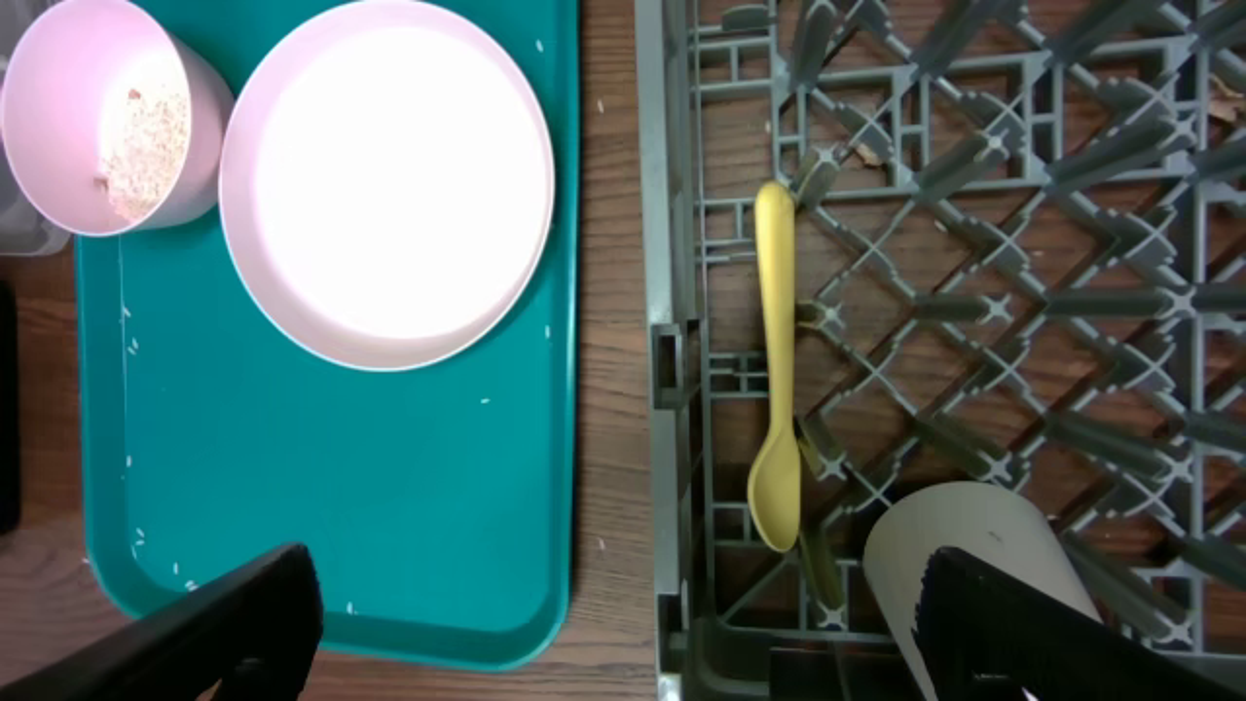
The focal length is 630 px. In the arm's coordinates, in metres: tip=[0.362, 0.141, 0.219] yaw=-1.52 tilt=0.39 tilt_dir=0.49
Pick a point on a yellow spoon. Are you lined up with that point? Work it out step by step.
Yellow spoon: pixel (775, 466)
Where the gripper would land: (682, 421)
Gap right in the picture: about 0.036 m
Gap up in the picture: about -0.028 m
Picture right, in the arm's axes = (cos(yaw), sin(yaw)) = (cos(-1.52), sin(-1.52)) = (0.051, -0.999)
Picture up, in the arm's axes = (-sin(yaw), cos(yaw)) = (0.999, 0.051)
Move = gap right * picture right + gap up * picture up = 0.036 * (0.051, -0.999) + (-0.028) * (0.999, 0.051) = (-0.026, -0.037) m
New position = tip + move = (0.362, 0.141) + (-0.026, -0.037) = (0.336, 0.104) m
Distance to move = sqrt((-0.026)^2 + (-0.037)^2) = 0.045 m
Lined up (within 0.02 m)? 0.045 >= 0.02, so no
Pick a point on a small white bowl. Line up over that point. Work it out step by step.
Small white bowl: pixel (386, 158)
Where the gripper would land: (682, 421)
Gap right in the picture: about -0.167 m
Gap up in the picture: about 0.117 m
Picture right, in the arm's axes = (cos(yaw), sin(yaw)) = (cos(-1.52), sin(-1.52)) = (0.051, -0.999)
Picture up, in the arm's axes = (-sin(yaw), cos(yaw)) = (0.999, 0.051)
Move = gap right * picture right + gap up * picture up = -0.167 * (0.051, -0.999) + 0.117 * (0.999, 0.051) = (0.108, 0.173) m
New position = tip + move = (0.362, 0.141) + (0.108, 0.173) = (0.470, 0.314) m
Distance to move = sqrt(0.108^2 + 0.173^2) = 0.204 m
Lined up to begin with (within 0.02 m)? 0.204 >= 0.02, so no
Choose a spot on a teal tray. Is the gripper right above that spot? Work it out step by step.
Teal tray: pixel (261, 448)
Where the gripper would land: (682, 421)
Gap right in the picture: about -0.252 m
Gap up in the picture: about -0.046 m
Picture right, in the arm's axes = (cos(yaw), sin(yaw)) = (cos(-1.52), sin(-1.52)) = (0.051, -0.999)
Picture up, in the arm's axes = (-sin(yaw), cos(yaw)) = (0.999, 0.051)
Move = gap right * picture right + gap up * picture up = -0.252 * (0.051, -0.999) + (-0.046) * (0.999, 0.051) = (-0.059, 0.249) m
New position = tip + move = (0.362, 0.141) + (-0.059, 0.249) = (0.303, 0.390) m
Distance to move = sqrt((-0.059)^2 + 0.249^2) = 0.256 m
Lined up (within 0.02 m)? 0.256 >= 0.02, so no
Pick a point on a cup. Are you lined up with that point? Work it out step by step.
Cup: pixel (98, 57)
Where the gripper would land: (682, 421)
Gap right in the picture: about -0.330 m
Gap up in the picture: about 0.173 m
Picture right, in the arm's axes = (cos(yaw), sin(yaw)) = (cos(-1.52), sin(-1.52)) = (0.051, -0.999)
Picture up, in the arm's axes = (-sin(yaw), cos(yaw)) = (0.999, 0.051)
Move = gap right * picture right + gap up * picture up = -0.330 * (0.051, -0.999) + 0.173 * (0.999, 0.051) = (0.156, 0.338) m
New position = tip + move = (0.362, 0.141) + (0.156, 0.338) = (0.518, 0.479) m
Distance to move = sqrt(0.156^2 + 0.338^2) = 0.372 m
Lined up (within 0.02 m)? 0.372 >= 0.02, so no
